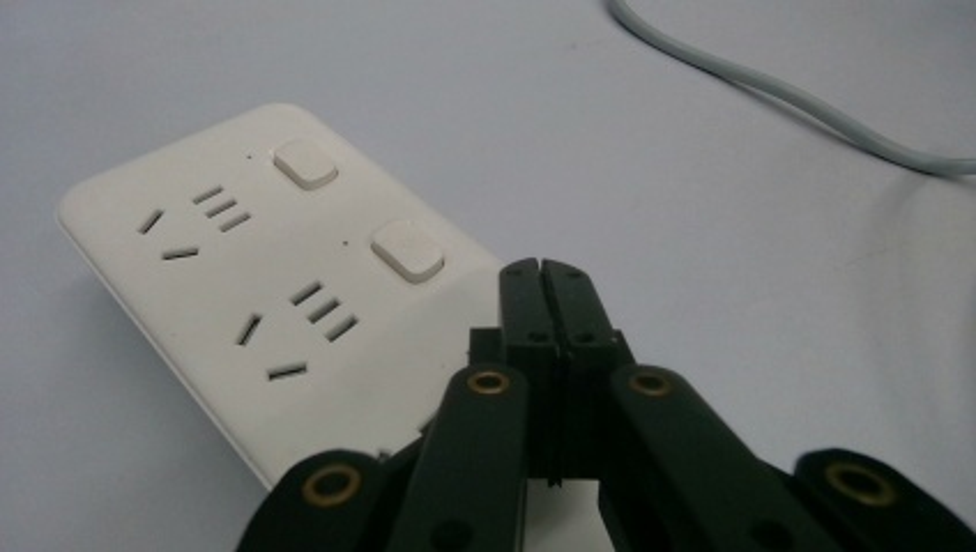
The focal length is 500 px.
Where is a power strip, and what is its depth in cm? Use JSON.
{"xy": [263, 286], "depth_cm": 11.4}
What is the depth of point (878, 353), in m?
0.16
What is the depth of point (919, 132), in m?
0.24
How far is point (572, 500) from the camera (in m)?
0.09
